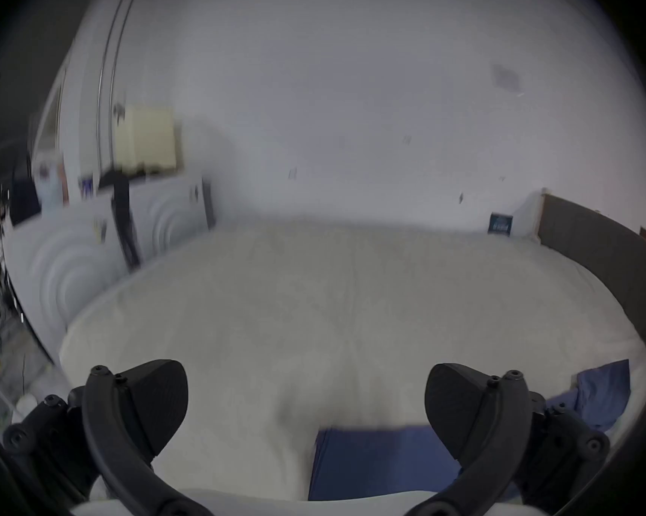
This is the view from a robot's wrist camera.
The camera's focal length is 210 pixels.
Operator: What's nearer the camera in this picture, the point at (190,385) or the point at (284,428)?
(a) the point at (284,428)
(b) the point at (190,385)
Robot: (a)
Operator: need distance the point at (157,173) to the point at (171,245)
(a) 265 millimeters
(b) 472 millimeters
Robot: (b)
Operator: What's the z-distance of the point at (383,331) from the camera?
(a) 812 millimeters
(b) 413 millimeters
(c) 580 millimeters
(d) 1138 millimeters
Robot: (b)
